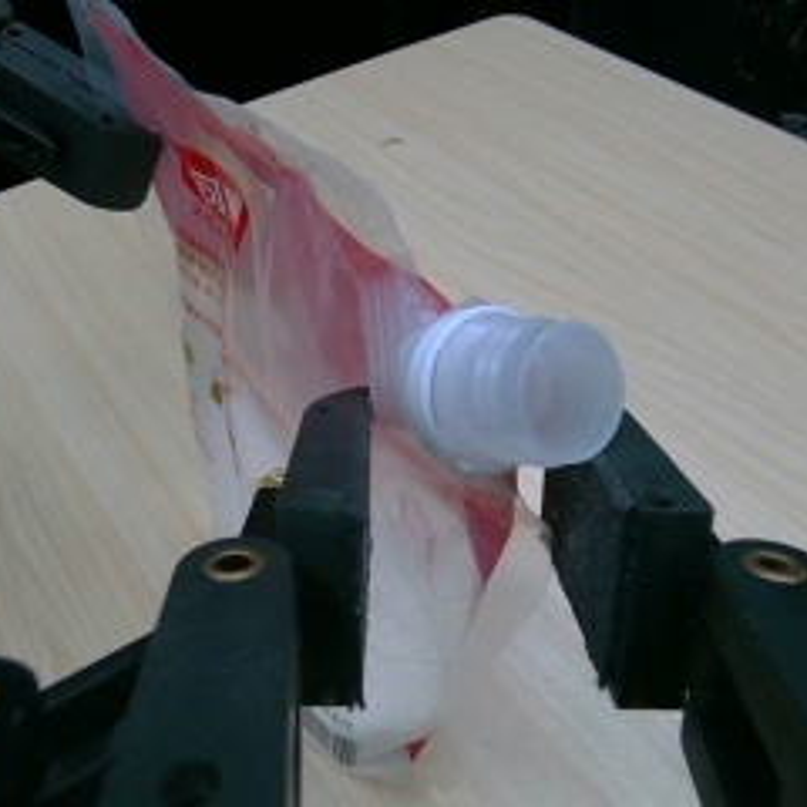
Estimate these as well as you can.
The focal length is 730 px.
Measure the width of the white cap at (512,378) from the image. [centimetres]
My estimate is 1.7 cm.
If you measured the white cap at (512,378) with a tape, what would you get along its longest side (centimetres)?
About 2.6 cm, I think.
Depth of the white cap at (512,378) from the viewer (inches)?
Depth: 3.0 in.
